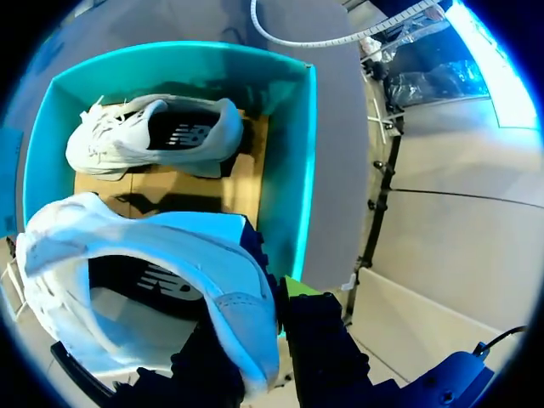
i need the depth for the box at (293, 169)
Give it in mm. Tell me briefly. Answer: Maybe 177 mm.
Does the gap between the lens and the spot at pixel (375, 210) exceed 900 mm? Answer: yes
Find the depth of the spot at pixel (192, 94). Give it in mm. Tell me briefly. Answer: 206 mm, roughly.
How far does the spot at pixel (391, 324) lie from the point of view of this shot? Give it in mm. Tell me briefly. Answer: Depth: 883 mm.
